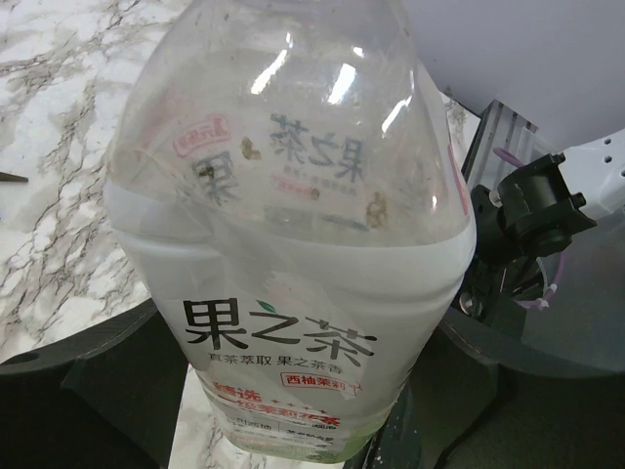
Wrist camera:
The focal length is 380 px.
Operator: Estimate how far from the lens the spot at pixel x=591, y=247 is. (Unit: centimeters)
Robot: 58.0 centimetres
Operator: Determine the distance from the spot at pixel x=591, y=247 to the spot at pixel x=303, y=215. (Unit: centimeters)
Robot: 66.7 centimetres
Operator: How far back from the lens is the spot at pixel x=298, y=204 in centimeters?
Robot: 6.6 centimetres
Operator: How far is the spot at pixel x=589, y=40 from me, looking through this camera in centimeters?
Robot: 53.0 centimetres
Operator: What's the depth of the spot at pixel x=152, y=226 in this frame in centimeters?
Robot: 7.2 centimetres
Operator: Out of the spot at pixel x=53, y=120 and the spot at pixel x=303, y=215, which is closer in?
Robot: The spot at pixel x=303, y=215
Operator: distance the spot at pixel x=53, y=120 and the spot at pixel x=298, y=204
(Unit: centimeters)
Robot: 42.5 centimetres
Operator: I want to know how far the spot at pixel x=212, y=149 is from the camera. (Unit: centimeters)
Robot: 7.0 centimetres
